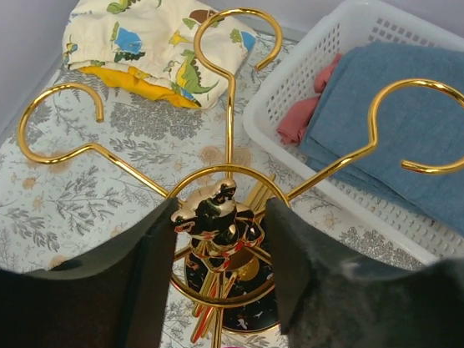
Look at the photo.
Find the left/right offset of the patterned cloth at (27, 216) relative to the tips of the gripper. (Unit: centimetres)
Maybe 29.3 centimetres to the left.
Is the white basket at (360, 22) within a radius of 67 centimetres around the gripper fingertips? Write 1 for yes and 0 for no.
1
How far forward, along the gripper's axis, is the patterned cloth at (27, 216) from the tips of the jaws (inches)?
6.6 inches along the approach axis.
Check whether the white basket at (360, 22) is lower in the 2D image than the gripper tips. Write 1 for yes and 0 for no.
0.
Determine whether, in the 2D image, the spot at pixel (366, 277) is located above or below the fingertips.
In the 2D image, the spot at pixel (366, 277) is below the fingertips.
